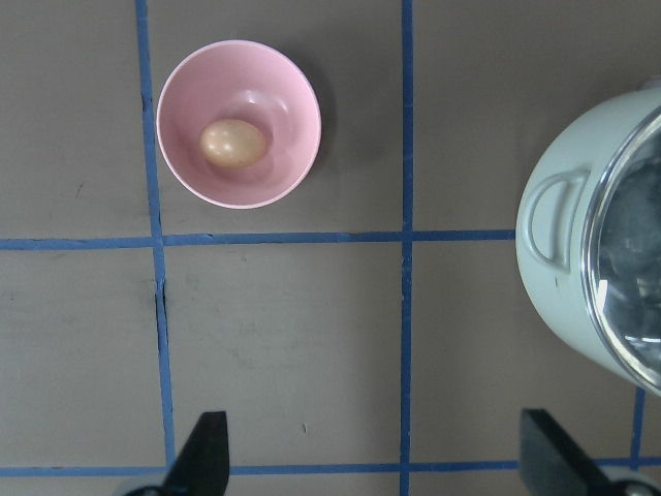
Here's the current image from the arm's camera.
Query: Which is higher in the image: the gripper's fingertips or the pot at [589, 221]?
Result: the pot at [589, 221]
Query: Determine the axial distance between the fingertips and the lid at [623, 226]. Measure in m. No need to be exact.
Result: 0.26
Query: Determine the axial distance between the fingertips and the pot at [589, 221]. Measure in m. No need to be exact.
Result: 0.17
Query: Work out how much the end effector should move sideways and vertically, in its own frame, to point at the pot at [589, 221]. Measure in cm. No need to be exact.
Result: 16 to the right, 6 up
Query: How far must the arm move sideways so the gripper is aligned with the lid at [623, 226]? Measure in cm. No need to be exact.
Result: 24 to the right
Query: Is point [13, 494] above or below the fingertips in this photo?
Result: below
